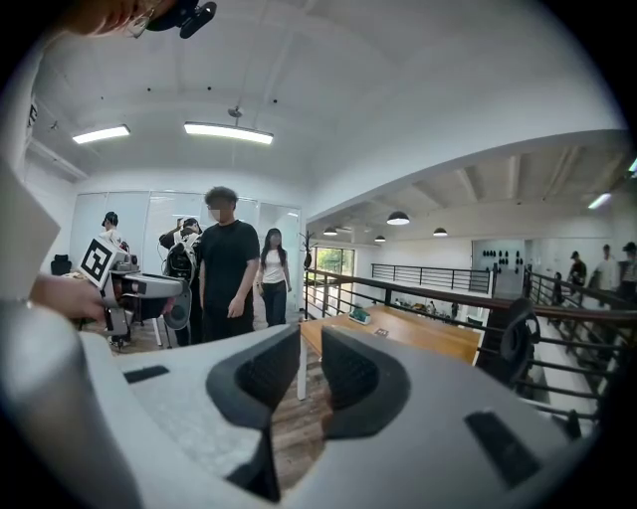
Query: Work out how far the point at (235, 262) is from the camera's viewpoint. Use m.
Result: Around 1.114 metres.
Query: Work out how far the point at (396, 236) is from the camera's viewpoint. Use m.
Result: Around 6.932 metres.
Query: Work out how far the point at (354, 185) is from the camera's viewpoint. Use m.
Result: Around 2.001 metres.
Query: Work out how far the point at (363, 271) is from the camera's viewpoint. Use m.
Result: Around 8.275 metres.
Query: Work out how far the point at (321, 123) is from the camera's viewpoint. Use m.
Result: Around 2.185 metres.
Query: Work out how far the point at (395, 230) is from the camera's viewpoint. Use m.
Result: Around 6.951 metres.
